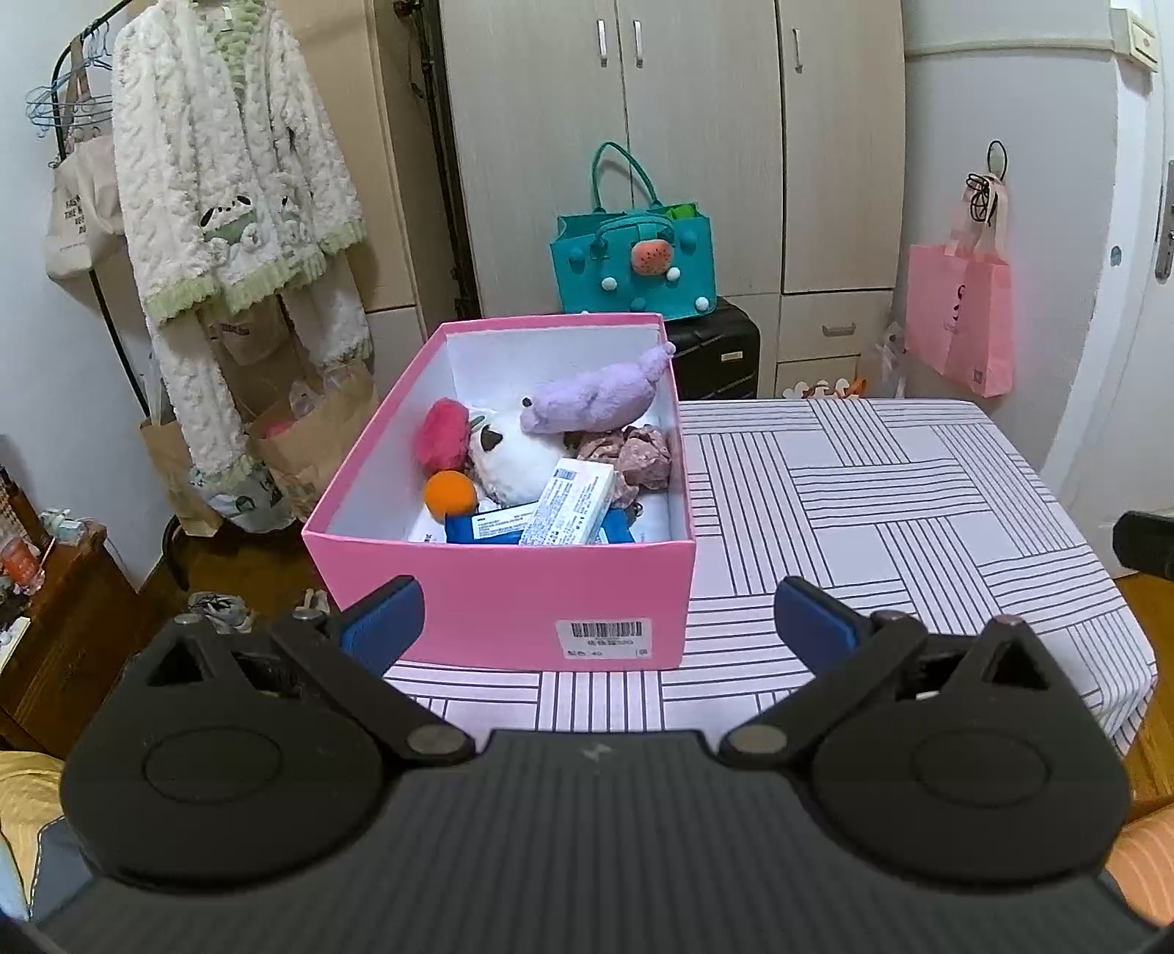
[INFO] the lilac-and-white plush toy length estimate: 10 cm
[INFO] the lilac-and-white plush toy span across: 5 cm
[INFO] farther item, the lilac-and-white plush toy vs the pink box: the lilac-and-white plush toy
